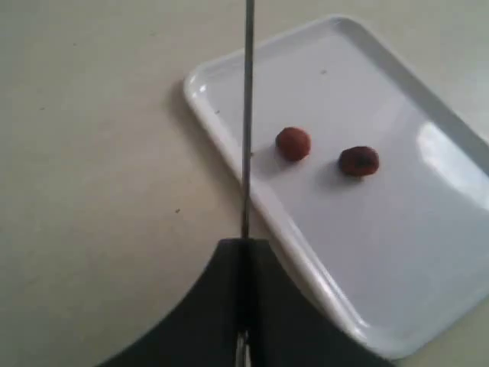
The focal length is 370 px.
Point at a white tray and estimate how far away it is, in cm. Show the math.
Pixel: (390, 248)
Endpoints: (273, 39), (464, 312)
Apparent size = sqrt((464 - 273)^2 + (312 - 39)^2) = 333 px
Real size: about 26.1 cm
Depth = focal length * real size / apparent size = 370 * 26.1 / 333 = 29.0 cm
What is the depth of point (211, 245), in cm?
26.0
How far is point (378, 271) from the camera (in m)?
0.257
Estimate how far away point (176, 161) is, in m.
0.290
